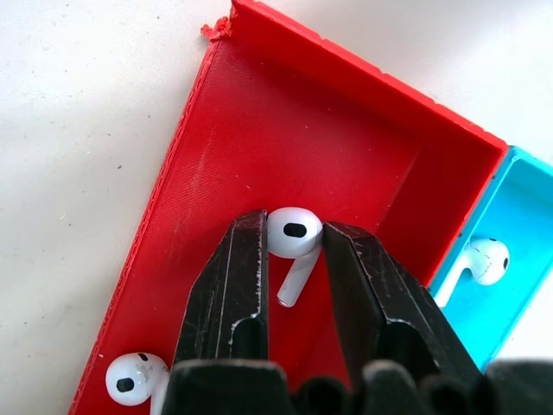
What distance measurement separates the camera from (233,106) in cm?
9.5

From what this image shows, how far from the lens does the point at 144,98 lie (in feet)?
0.303

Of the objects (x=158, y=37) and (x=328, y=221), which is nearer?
(x=158, y=37)

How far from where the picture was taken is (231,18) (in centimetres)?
7.6

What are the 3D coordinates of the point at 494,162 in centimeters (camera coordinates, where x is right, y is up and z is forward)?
(5.4, 1.1, 8.2)

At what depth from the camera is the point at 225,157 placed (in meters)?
0.098

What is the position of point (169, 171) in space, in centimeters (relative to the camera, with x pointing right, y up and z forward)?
(-2.9, 1.0, 9.7)

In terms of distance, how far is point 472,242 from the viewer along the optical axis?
0.390ft

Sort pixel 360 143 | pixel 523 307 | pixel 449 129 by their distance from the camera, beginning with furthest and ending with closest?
1. pixel 523 307
2. pixel 360 143
3. pixel 449 129

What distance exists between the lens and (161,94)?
92mm

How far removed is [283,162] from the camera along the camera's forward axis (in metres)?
0.102

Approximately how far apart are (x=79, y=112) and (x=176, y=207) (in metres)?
0.036

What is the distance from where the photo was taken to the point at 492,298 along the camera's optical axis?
0.129m

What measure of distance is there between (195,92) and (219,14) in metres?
0.021

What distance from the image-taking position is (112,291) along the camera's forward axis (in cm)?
10.4

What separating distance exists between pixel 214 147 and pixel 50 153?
0.045 m

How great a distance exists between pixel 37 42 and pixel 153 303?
0.259 feet

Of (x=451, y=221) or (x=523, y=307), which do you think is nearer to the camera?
(x=451, y=221)

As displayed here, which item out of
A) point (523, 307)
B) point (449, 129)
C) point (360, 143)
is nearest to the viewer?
point (449, 129)

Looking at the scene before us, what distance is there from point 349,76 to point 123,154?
0.064m

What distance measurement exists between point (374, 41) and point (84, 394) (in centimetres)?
14.5

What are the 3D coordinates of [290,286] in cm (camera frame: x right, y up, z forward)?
(0.6, -2.6, 11.1)
